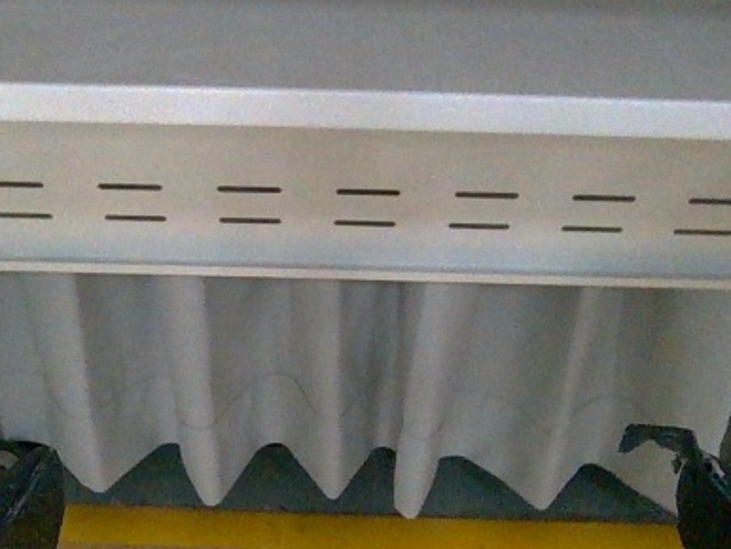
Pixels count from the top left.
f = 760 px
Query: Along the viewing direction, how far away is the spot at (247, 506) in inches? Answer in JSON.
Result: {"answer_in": 32.7}
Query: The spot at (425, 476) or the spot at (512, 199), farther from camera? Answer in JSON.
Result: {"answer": "spot at (425, 476)"}
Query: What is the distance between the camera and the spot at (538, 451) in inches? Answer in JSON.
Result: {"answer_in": 31.0}
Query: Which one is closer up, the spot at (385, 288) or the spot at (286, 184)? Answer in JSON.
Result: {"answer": "spot at (286, 184)"}
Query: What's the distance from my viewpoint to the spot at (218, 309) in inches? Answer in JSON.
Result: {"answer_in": 27.3}
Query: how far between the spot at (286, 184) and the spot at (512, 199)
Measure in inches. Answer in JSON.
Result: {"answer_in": 6.3}
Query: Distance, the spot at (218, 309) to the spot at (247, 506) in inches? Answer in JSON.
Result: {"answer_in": 10.4}
